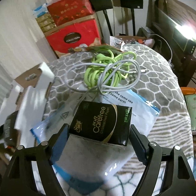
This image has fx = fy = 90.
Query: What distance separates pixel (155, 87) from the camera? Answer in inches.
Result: 6.5
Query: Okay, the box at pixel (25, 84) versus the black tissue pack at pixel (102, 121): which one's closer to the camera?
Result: black tissue pack
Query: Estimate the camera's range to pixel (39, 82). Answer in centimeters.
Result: 17.8
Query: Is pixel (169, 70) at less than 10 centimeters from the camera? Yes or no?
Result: no
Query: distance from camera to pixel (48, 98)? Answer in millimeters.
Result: 213
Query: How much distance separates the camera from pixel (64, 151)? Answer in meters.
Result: 0.126
